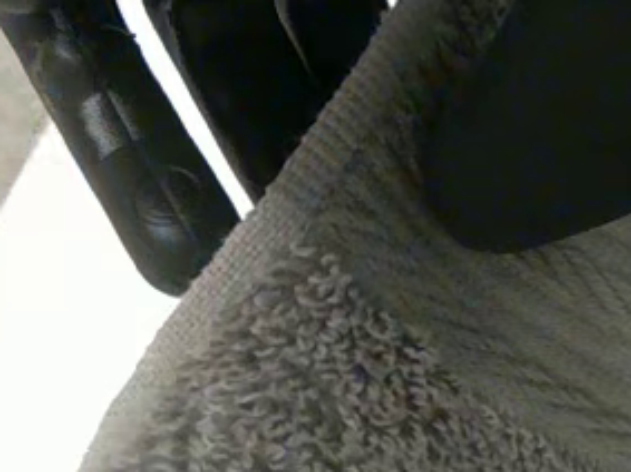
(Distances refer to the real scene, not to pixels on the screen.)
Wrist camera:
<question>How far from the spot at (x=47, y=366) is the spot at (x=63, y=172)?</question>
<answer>14.6 cm</answer>
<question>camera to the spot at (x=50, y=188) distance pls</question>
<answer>56.7 cm</answer>
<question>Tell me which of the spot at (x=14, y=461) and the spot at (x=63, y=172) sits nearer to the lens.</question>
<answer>the spot at (x=14, y=461)</answer>
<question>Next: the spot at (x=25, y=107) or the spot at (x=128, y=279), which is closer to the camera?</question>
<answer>the spot at (x=128, y=279)</answer>
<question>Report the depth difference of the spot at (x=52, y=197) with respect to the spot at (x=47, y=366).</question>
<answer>9.6 cm</answer>
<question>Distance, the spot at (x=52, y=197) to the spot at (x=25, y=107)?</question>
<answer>8.7 cm</answer>
